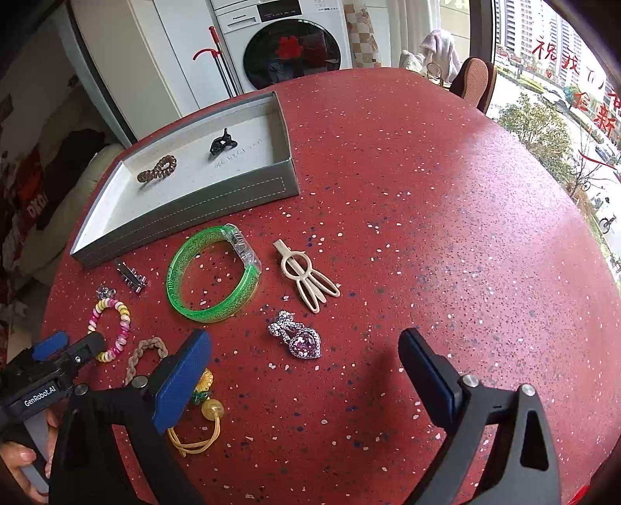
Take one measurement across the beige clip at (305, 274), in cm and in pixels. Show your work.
True size ≈ 5.3 cm
Edges: (279, 239), (326, 302)
Size in the image = sqrt((326 - 279)^2 + (302 - 239)^2) = 79 px
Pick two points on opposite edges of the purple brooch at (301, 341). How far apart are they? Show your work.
True size ≈ 3.1 cm
Edges: (276, 320), (319, 356)
Size in the image = sqrt((319 - 276)^2 + (356 - 320)^2) = 56 px
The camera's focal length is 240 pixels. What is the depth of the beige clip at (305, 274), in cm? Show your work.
Depth = focal length * true size / size in the image = 240 * 5.3 / 79 = 16.1 cm
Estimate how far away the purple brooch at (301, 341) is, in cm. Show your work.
Depth = focal length * true size / size in the image = 240 * 3.1 / 56 = 13.3 cm
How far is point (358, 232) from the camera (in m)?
0.166
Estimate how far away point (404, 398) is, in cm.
10.5
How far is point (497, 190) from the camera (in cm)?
16.1
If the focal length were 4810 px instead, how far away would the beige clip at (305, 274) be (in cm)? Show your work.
Depth = focal length * true size / size in the image = 4810 * 5.3 / 79 = 322.7 cm
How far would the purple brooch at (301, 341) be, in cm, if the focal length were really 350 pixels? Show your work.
Depth = focal length * true size / size in the image = 350 * 3.1 / 56 = 19.4 cm
